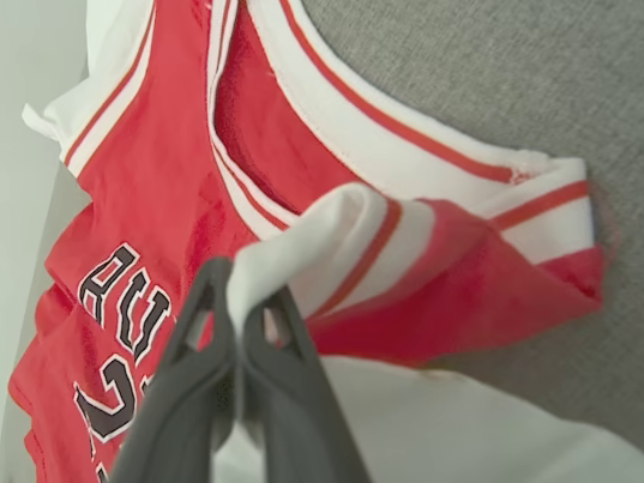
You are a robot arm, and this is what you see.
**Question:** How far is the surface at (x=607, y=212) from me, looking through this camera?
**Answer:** 12.9 cm

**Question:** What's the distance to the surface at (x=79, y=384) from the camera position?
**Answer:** 31.6 cm

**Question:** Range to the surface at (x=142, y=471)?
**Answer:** 6.3 cm

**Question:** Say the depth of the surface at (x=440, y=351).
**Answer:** 14.2 cm

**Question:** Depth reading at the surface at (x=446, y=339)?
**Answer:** 14.0 cm

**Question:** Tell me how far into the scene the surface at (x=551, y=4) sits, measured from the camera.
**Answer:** 13.2 cm

